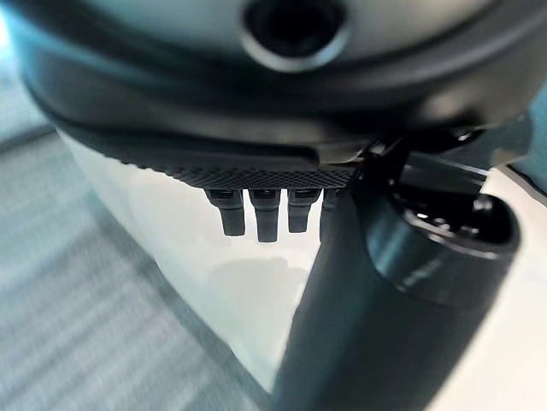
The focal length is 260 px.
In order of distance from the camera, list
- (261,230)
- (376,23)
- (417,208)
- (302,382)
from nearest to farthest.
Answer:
1. (376,23)
2. (417,208)
3. (302,382)
4. (261,230)

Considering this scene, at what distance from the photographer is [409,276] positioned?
6.2 cm

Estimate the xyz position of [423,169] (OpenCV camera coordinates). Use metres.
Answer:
(0.032, -0.011, 0.061)

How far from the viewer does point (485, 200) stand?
67 mm

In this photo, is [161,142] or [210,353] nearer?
[161,142]

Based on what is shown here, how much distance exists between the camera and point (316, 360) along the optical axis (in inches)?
3.28

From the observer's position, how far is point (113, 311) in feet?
1.74

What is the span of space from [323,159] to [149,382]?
2.022ft

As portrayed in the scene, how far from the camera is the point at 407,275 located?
0.06 metres

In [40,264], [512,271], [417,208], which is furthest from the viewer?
[40,264]

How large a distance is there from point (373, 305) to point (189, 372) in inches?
23.09

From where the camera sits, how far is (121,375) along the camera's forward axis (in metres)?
0.50

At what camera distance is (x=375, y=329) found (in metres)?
0.07

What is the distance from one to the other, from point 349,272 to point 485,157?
43 millimetres

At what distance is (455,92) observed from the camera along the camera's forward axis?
49 mm

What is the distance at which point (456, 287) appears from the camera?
0.06 m

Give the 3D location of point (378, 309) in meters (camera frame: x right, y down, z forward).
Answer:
(0.024, 0.024, 0.067)

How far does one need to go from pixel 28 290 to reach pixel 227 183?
66.1 centimetres

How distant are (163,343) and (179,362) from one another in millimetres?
49

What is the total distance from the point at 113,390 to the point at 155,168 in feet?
1.99

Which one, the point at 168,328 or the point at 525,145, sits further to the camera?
the point at 168,328

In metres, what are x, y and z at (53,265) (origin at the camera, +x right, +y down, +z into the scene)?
(-0.486, 0.105, 0.537)

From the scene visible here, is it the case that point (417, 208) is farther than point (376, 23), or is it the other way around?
point (417, 208)
